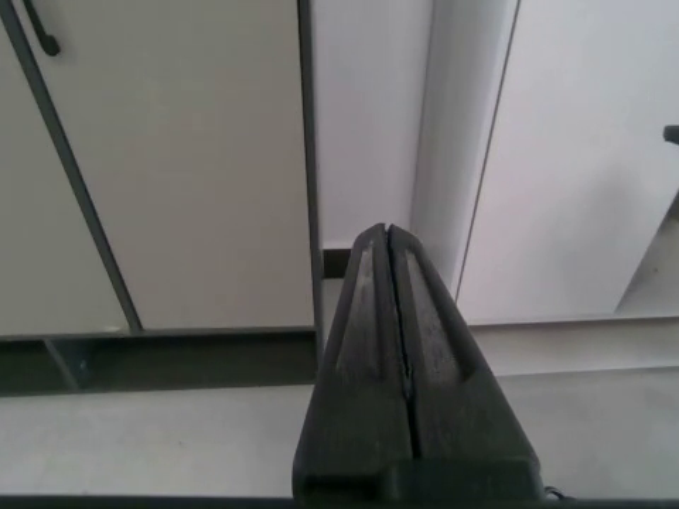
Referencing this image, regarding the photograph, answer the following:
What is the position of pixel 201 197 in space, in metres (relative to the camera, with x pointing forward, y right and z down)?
(0.486, -0.143, -0.059)

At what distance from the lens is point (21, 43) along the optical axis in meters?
0.385

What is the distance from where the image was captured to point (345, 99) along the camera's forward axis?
0.689 metres

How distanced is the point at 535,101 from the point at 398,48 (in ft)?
0.903

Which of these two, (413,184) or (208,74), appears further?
(413,184)

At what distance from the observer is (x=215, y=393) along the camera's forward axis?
0.691 meters

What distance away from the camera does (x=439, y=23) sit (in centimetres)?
59.2

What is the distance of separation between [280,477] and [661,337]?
0.643 m

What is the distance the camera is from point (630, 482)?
0.595 meters

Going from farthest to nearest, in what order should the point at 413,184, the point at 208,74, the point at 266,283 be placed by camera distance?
the point at 413,184 > the point at 266,283 > the point at 208,74

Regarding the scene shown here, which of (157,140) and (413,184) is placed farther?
(413,184)

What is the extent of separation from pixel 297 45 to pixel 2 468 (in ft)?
2.111

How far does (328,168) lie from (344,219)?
99mm

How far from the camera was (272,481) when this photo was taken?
1.952 feet

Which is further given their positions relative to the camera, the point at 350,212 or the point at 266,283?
the point at 350,212

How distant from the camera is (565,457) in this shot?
2.030 feet

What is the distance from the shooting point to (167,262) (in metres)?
0.536

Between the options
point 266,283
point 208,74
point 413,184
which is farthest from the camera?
point 413,184

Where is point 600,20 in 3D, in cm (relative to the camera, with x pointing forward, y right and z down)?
(40.1, 22.9, -20.5)

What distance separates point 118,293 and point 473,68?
472 mm

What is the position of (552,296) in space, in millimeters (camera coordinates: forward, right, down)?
(611, 285, 56)

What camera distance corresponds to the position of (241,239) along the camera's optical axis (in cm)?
52.3

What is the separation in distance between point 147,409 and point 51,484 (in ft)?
0.457
